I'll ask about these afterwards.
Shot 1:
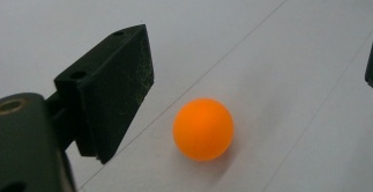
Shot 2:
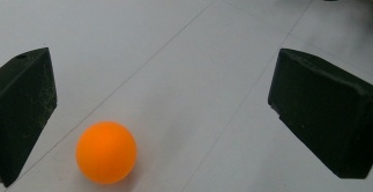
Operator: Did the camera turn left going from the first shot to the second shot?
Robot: No.
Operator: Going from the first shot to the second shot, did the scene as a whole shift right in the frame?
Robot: No.
